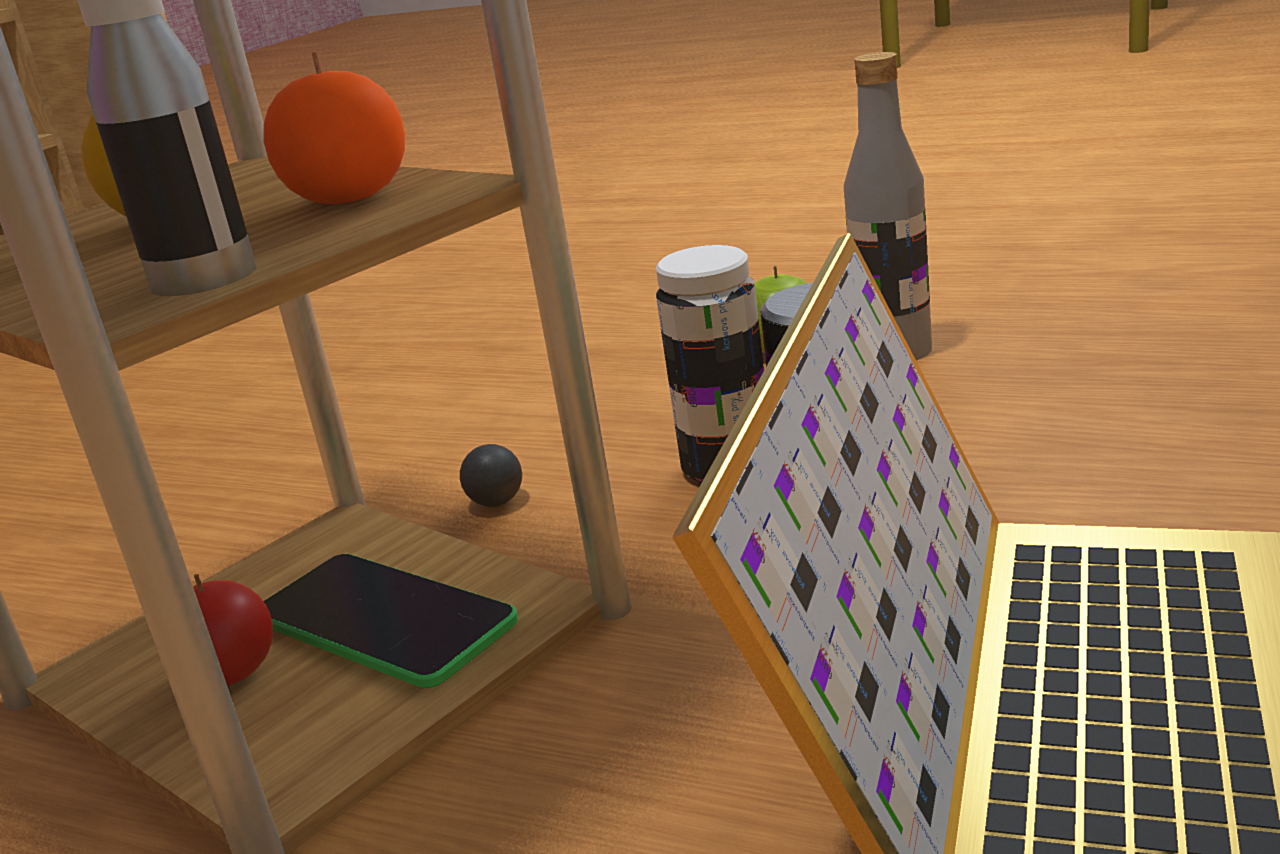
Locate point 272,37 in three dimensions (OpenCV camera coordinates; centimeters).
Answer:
(-111.3, -117.9, 382.2)

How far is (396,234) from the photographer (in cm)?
56.5

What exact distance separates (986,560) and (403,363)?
0.628 m

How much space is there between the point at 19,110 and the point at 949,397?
0.663 metres

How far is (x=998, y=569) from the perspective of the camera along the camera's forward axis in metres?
0.687

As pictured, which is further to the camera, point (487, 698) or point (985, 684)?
point (487, 698)

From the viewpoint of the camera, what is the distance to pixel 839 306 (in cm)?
62.3

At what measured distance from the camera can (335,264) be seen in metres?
0.543

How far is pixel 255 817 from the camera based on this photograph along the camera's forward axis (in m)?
0.551

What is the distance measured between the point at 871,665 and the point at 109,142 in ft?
1.200

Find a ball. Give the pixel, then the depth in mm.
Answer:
(490, 475), 841 mm

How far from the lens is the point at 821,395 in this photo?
56.0 centimetres

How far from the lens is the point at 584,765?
0.608 m

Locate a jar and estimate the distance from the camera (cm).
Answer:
(708, 347), 79.7 cm

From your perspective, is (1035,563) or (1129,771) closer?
(1129,771)

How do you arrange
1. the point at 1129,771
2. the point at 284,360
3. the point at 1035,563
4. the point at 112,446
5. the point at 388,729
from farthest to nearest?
the point at 284,360 > the point at 1035,563 > the point at 388,729 > the point at 1129,771 > the point at 112,446

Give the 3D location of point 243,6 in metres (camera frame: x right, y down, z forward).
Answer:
(-1.164, -1.235, 3.706)

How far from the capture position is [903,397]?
2.163 ft

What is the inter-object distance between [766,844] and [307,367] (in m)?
0.452
